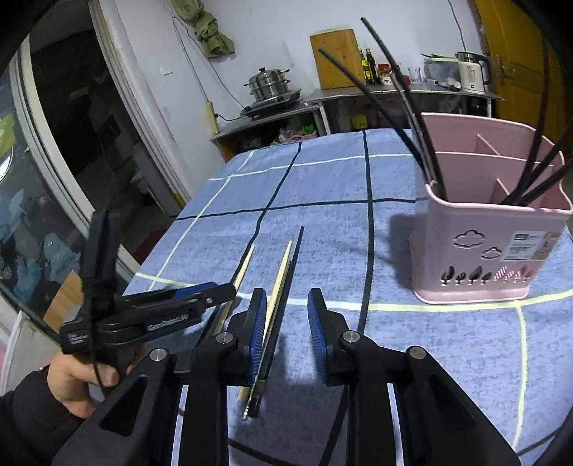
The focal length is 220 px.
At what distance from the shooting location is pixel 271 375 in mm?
168

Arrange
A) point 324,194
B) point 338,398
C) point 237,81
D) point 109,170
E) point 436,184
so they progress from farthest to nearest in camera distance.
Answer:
point 109,170 → point 237,81 → point 324,194 → point 338,398 → point 436,184

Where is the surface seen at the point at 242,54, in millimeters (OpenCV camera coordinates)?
(-318, -1402, 1193)

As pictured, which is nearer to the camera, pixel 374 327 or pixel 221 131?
pixel 374 327

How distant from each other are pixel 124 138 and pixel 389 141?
3.177 metres

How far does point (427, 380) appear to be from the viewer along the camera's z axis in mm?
48

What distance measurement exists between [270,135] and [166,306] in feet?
4.673

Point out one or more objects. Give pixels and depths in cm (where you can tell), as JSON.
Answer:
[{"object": "pink holder", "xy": [491, 229]}, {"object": "black chopstick", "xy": [292, 272], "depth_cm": 24.7}]

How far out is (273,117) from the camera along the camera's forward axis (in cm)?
109.4

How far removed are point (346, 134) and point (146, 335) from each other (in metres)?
0.547

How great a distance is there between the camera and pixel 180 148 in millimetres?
1109

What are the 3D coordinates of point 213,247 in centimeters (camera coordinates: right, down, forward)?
(-11.1, 1.0, 33.2)

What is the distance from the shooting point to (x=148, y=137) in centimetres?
103.2

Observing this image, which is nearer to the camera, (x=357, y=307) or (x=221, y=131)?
(x=357, y=307)

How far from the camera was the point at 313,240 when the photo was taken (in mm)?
273

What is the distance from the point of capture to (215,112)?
4.073 feet

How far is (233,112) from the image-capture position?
144.8 cm

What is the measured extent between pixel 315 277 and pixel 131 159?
3381mm
